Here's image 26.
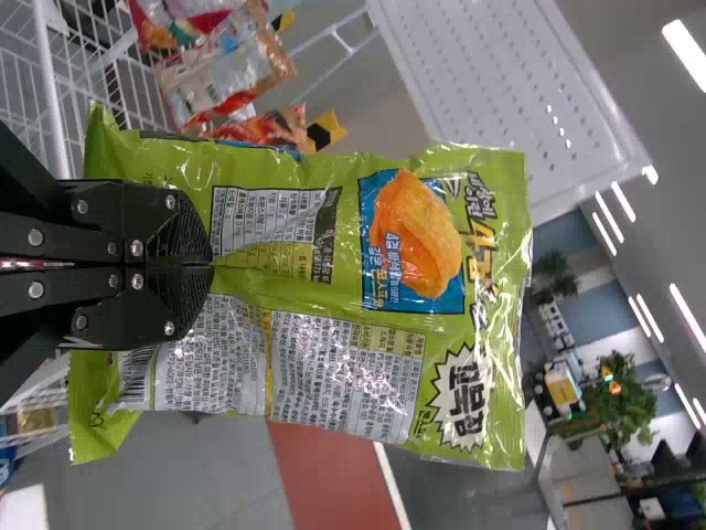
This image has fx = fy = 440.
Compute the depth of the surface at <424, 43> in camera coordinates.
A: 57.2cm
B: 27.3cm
A: 57.2cm
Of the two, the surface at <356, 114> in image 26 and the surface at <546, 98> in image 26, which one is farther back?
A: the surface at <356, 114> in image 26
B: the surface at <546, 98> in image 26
A: the surface at <356, 114> in image 26
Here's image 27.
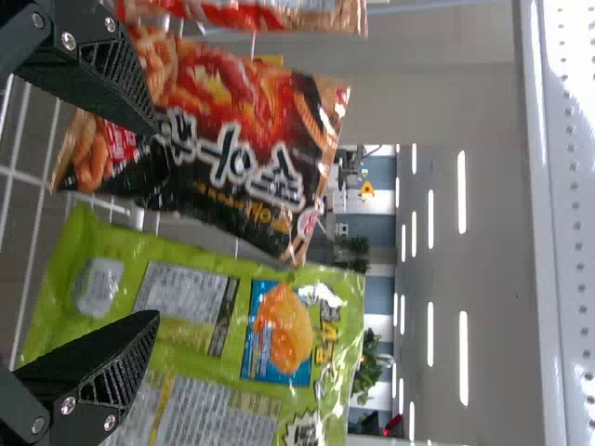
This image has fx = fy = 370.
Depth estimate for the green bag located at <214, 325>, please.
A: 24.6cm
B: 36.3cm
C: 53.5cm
A: 24.6cm
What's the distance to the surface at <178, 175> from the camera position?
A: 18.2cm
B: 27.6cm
B: 27.6cm
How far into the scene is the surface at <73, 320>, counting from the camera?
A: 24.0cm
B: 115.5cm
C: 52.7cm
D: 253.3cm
A: 24.0cm
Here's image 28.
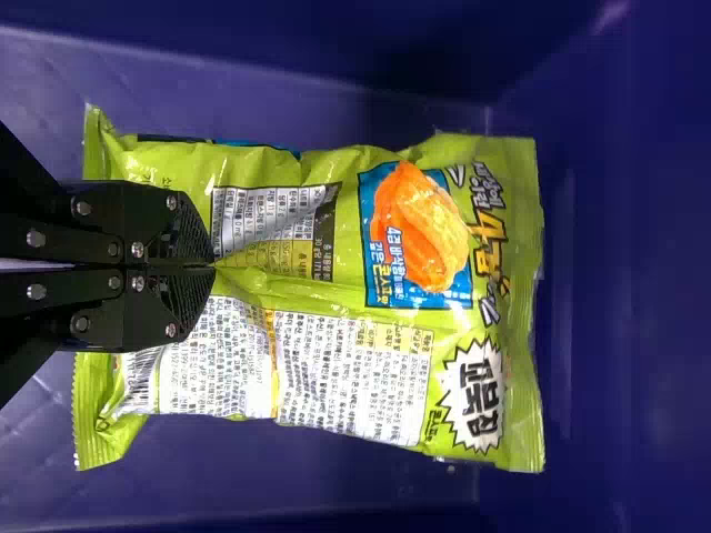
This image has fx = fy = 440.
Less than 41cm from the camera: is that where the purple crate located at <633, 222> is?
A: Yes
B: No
A: Yes
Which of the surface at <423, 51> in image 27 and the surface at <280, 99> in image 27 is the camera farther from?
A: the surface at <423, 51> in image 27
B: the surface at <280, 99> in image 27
A: the surface at <423, 51> in image 27
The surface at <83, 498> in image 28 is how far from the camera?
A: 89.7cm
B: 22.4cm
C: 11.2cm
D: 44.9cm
B: 22.4cm
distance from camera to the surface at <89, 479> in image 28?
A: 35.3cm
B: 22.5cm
B: 22.5cm
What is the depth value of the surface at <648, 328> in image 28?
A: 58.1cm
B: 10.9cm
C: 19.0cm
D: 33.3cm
C: 19.0cm
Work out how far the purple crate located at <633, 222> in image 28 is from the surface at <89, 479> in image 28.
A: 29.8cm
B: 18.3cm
A: 29.8cm
